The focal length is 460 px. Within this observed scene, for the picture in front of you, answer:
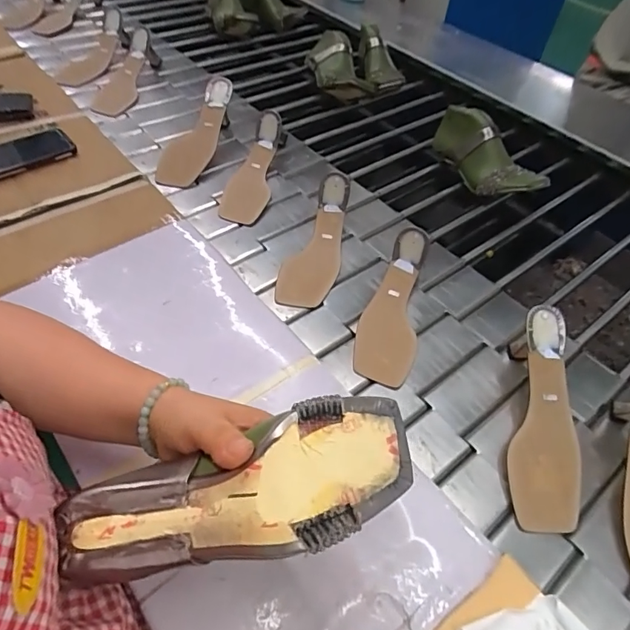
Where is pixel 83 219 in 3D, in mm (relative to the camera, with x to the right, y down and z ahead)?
(-309, -128, 614)

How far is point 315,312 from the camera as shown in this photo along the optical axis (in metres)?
0.596

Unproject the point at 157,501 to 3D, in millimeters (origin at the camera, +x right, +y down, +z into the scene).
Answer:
(-95, 113, 279)

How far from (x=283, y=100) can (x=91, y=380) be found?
0.840 meters

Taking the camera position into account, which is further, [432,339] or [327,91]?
[327,91]

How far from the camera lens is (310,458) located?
0.274m

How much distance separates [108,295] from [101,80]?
0.601 meters

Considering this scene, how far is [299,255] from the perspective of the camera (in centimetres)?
65.2

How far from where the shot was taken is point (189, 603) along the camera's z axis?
354mm

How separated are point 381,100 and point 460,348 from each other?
0.680 meters

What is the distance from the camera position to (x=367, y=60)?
106.6 centimetres

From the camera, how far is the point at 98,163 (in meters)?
0.680

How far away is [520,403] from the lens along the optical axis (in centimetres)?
53.8

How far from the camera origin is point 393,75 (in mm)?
1032

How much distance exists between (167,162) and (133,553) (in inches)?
25.87

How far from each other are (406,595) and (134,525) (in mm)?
212

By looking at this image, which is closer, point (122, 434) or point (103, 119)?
point (122, 434)

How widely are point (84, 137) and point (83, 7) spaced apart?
2.226 ft

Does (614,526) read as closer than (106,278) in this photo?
Yes

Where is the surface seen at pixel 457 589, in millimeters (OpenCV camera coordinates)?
(111, 215, 360)

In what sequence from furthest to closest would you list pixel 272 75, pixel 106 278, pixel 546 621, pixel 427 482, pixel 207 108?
pixel 272 75
pixel 207 108
pixel 106 278
pixel 427 482
pixel 546 621

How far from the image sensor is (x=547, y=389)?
0.501 metres

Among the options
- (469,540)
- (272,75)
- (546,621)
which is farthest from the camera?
(272,75)
